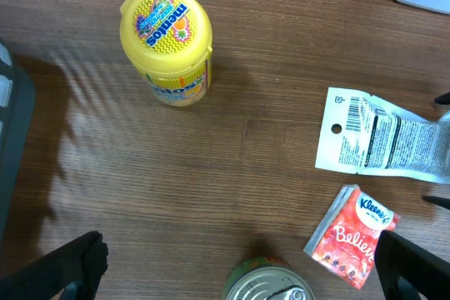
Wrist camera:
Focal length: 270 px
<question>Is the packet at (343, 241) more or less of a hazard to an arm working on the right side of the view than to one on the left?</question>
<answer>More.</answer>
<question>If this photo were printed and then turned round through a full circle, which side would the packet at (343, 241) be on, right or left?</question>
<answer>Right.</answer>
